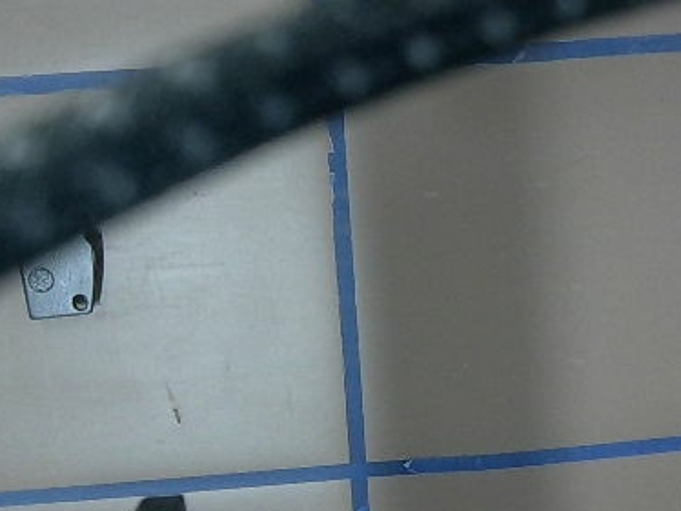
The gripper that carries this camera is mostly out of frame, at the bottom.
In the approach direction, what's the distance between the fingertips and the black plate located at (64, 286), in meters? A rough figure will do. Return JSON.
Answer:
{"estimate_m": 0.30}
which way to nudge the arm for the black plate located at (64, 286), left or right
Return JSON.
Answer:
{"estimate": "left"}
